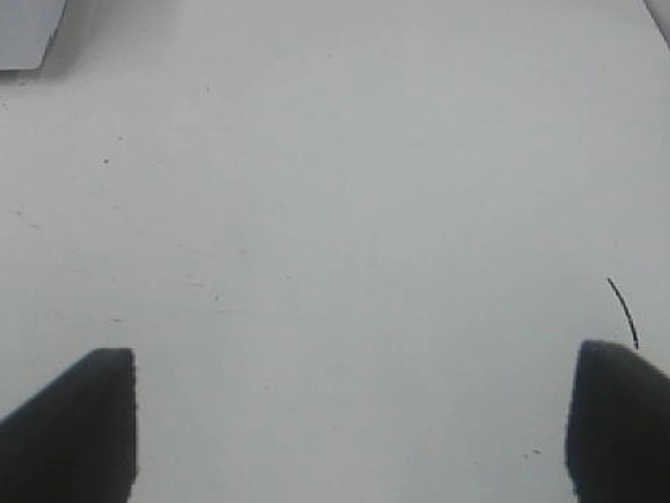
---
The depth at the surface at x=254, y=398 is 38.8 cm.
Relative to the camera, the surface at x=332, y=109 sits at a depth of 51.3 cm.
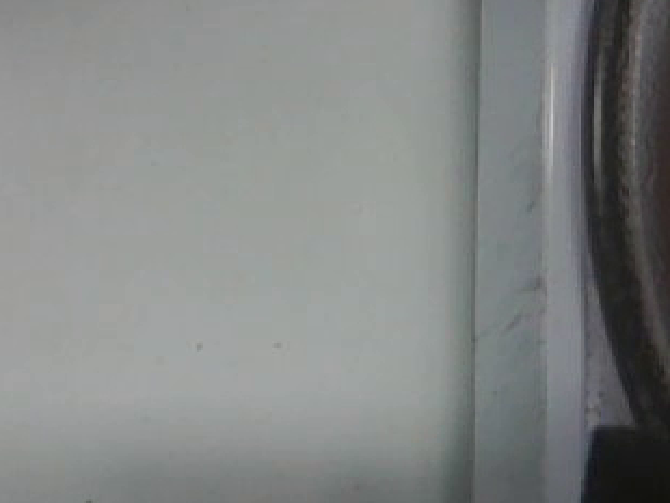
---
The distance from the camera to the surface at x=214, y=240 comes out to 23.5 cm.
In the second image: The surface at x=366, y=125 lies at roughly 24.7 cm from the camera.
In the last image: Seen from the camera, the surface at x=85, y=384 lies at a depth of 22.4 cm.
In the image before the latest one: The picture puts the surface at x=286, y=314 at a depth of 41.7 cm.
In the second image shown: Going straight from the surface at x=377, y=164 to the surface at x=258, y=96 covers 3.2 cm.
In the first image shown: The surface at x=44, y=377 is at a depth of 39.3 cm.
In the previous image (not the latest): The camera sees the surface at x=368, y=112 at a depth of 51.2 cm.
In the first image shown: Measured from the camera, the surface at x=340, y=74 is 53.6 cm away.
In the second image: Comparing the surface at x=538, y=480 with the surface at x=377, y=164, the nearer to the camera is the surface at x=538, y=480.
